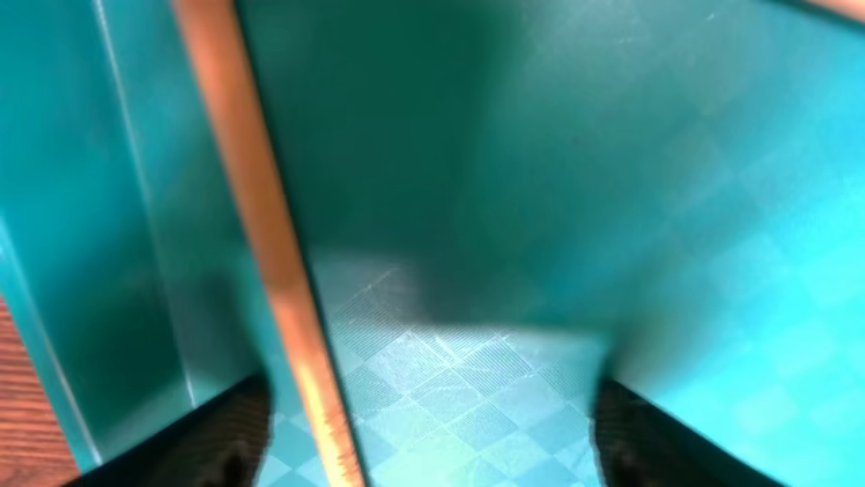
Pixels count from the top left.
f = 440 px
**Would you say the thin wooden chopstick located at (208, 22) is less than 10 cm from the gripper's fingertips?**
yes

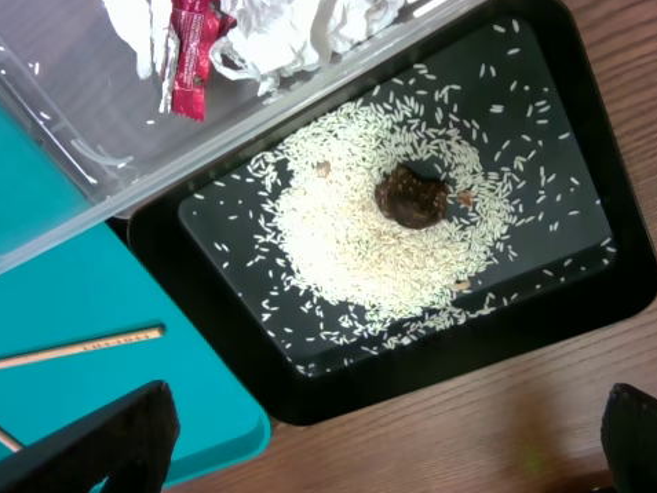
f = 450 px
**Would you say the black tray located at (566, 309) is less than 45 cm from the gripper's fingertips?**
yes

